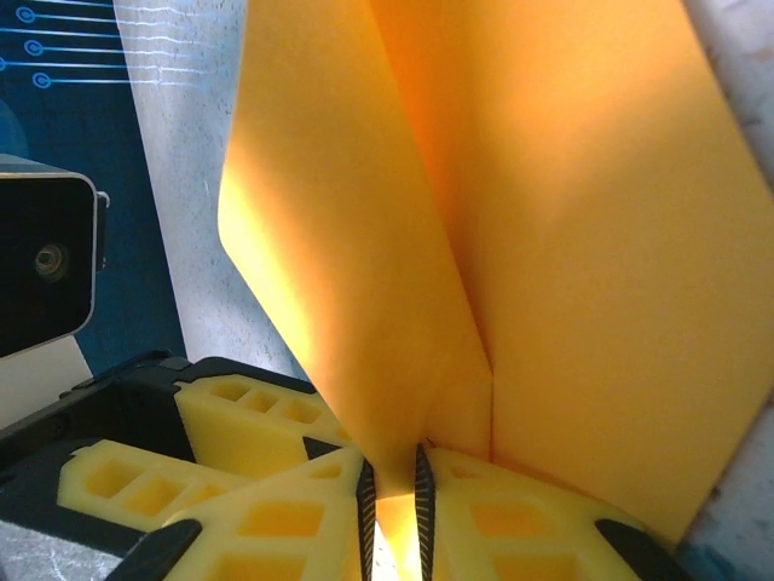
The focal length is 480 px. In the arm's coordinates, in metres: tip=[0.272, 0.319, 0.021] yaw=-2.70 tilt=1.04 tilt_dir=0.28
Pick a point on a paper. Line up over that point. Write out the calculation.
Paper: pixel (581, 242)
Spot straight below the gripper: (395, 471)
Error right in the image ≈ 0.026 m
Error up in the image ≈ 0.048 m
Image right, in the arm's axes = (cos(yaw), sin(yaw)) = (cos(-2.70), sin(-2.70)) = (-0.904, -0.427)
Image up, in the arm's axes = (-sin(yaw), cos(yaw)) = (0.427, -0.904)
Move = error right * image right + error up * image up = 0.026 * (-0.904, -0.427) + 0.048 * (0.427, -0.904) = (-0.003, -0.054) m
New position = tip + move = (0.272, 0.319) + (-0.003, -0.054) = (0.269, 0.265) m
Distance to move = sqrt((-0.003)^2 + (-0.054)^2) = 0.054 m
Lined up to begin with (within 0.02 m)? 0.054 >= 0.02, so no
